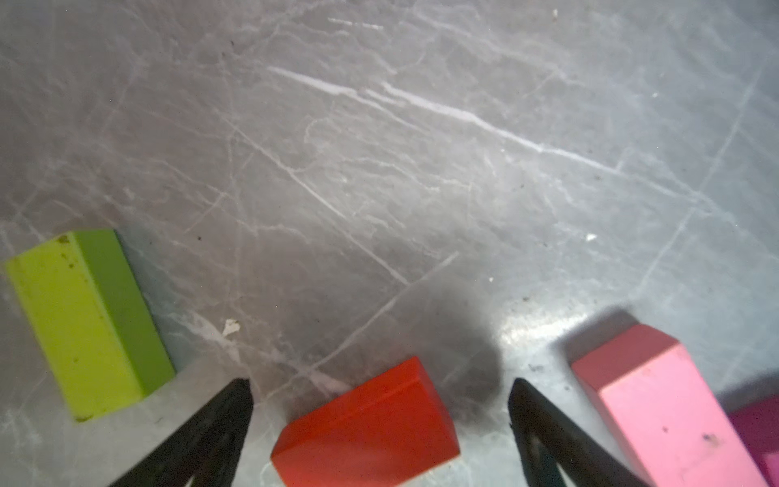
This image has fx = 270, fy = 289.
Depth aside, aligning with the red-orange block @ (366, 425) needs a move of 4 millimetres to the left and 8 millimetres down.
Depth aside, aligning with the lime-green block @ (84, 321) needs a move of 102 millimetres to the left and 21 millimetres up.
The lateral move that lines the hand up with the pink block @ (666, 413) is 91 millimetres to the right.
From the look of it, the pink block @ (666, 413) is 87 millimetres from the camera.
